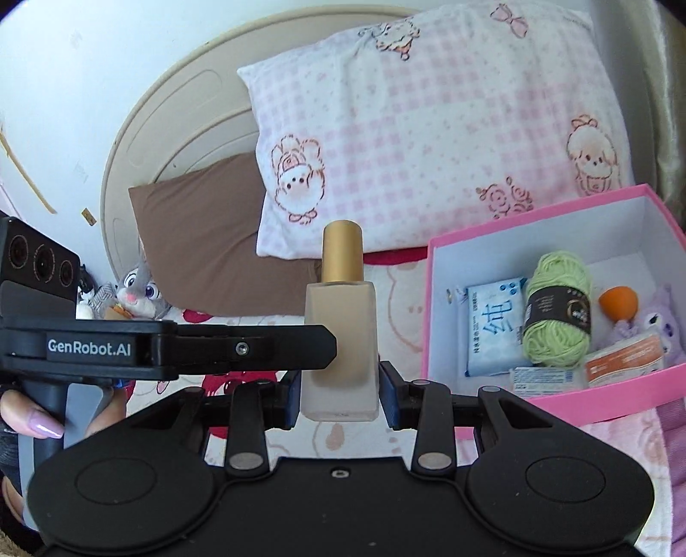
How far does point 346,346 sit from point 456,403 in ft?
0.181

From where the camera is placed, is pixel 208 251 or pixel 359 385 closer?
pixel 359 385

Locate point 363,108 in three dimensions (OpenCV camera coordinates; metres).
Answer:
(0.037, -0.290, 0.429)

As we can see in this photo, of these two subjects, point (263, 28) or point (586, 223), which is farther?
point (263, 28)

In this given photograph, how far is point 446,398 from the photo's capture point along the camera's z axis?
0.086 metres

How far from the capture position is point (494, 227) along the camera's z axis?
32.2cm

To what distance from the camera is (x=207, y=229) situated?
2.163 ft

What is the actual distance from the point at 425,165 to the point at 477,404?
1.402ft

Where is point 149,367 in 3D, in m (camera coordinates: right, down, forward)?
(-0.056, 0.021, 0.081)

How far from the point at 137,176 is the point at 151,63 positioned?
34.6cm

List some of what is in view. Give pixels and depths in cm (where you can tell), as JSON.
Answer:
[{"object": "blue tissue pack", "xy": [493, 326], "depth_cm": 34.6}, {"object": "matte gold cap", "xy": [342, 253], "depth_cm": 15.5}, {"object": "pink-checked plush pillow", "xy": [429, 129], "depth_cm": 41.3}, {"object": "open pink cardboard box", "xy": [553, 409]}]

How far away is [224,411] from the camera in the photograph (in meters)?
0.088

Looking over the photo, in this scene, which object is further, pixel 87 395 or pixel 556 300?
pixel 556 300

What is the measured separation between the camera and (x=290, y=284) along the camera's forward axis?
0.580m

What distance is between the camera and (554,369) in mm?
267

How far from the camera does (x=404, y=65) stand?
1.260ft

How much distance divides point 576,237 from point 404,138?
0.281 m

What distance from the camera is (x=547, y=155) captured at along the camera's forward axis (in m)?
0.347
